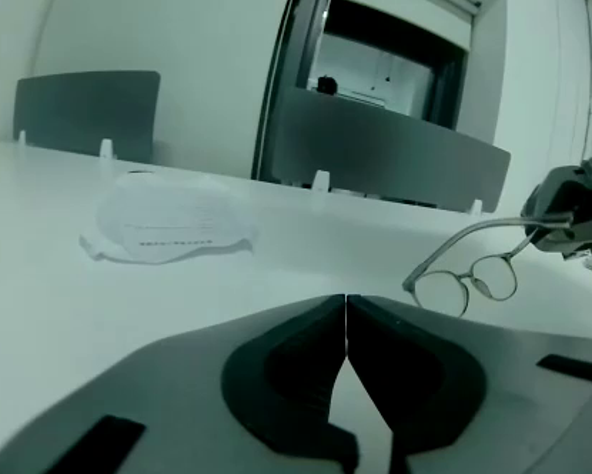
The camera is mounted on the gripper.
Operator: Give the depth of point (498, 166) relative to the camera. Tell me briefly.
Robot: About 53.0 cm from the camera.
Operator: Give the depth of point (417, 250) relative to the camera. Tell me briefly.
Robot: About 30.3 cm from the camera.
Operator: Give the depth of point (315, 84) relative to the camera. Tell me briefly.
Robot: About 93.9 cm from the camera.
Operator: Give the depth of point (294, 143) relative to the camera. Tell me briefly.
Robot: About 52.1 cm from the camera.
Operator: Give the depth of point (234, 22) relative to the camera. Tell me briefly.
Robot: About 54.6 cm from the camera.
